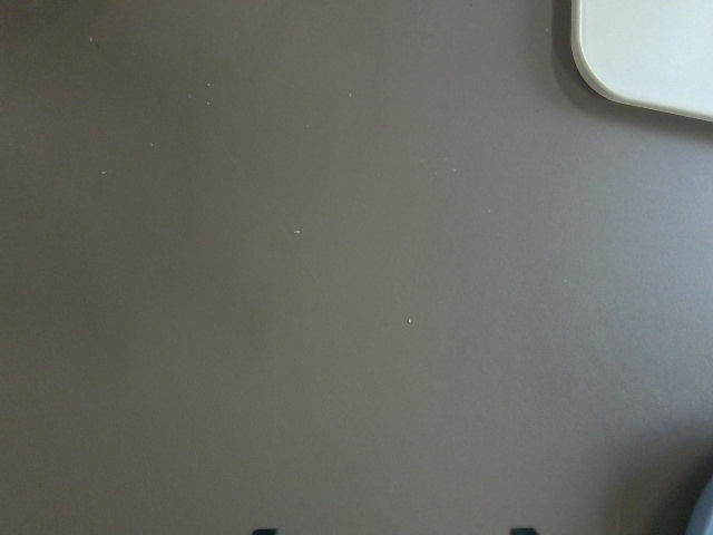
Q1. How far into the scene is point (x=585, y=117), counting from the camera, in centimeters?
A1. 31.6

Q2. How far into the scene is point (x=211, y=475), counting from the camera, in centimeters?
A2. 24.4

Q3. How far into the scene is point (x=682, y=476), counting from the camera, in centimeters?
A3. 30.4

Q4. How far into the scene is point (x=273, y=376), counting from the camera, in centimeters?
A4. 25.6

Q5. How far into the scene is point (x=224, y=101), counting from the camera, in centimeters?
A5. 26.5

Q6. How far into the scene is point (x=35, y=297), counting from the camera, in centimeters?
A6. 23.5

